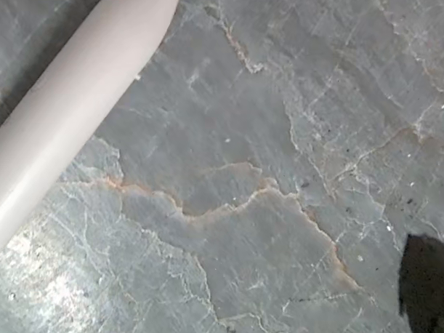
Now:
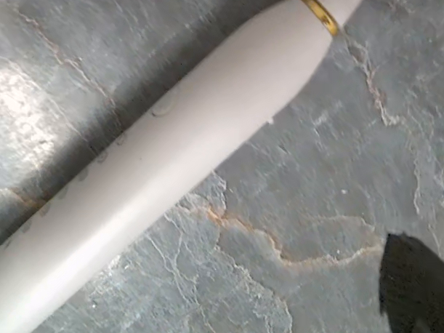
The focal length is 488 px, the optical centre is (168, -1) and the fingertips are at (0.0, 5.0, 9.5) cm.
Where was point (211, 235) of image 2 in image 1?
[114, 204]
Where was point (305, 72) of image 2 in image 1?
[159, 30]
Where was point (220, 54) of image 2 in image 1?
[84, 28]
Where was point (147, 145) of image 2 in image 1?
[28, 118]
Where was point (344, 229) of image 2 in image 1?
[236, 176]
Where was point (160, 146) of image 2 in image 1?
[40, 116]
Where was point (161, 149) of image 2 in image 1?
[42, 119]
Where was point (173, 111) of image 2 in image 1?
[48, 83]
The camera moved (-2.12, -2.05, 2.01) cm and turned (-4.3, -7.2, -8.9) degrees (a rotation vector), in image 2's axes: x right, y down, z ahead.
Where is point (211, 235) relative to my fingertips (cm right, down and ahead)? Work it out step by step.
Match in image 1: (114, 204)
Lens distortion: small
Corrected for the turn = (114, 204) rotated by (4.3, 7.2, 8.9) degrees = (149, 155)
Disparity in y = 155 - 235 = -80 px
Pixels from centre = 155 - (-1) = 156 px
Depth = (focal length × move down - pixels from centre × move ahead) / disparity = (488 × (-2.05) - 156 × 2.01) / (-80) = (-1000.4 - 313.56) / (-80) = -1313.96 / (-80) = 16.4 cm
Right of the camera ≈ 1.5 cm
Down from the camera ≈ 7.4 cm
Offset = (right, down, depth) - fingertips = (1.5, 7.4, 16.4) - (0.0, 5.0, 9.5) = (1.5, 2.4, 6.9) cm
Would the fingertips close on that exact spot? no
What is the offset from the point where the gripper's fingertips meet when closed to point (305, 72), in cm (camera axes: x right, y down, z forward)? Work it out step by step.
Match in image 1: (159, 30)
Lens distortion: small
Corrected for the turn = (159, 30) rotated by (4.3, 7.2, 8.9) degrees = (218, -3)
Disparity in x = 218 - 305 = -87 px
Pixels from centre = 218 - 168 = 50 px
Depth = (focal length × move right - pixels from centre × move ahead) / disparity = (488 × (-2.12) - 50 × 2.01) / (-87) = (-1034.56 - 100.5) / (-87) = -1135.06 / (-87) = 13.0 cm
Right of the camera ≈ 3.7 cm
Down from the camera ≈ 1.8 cm
Offset = (right, down, depth) - fingertips = (3.7, 1.8, 13.0) - (0.0, 5.0, 9.5) = (3.7, -3.2, 3.5) cm
Would the fingertips close on that exact spot? no
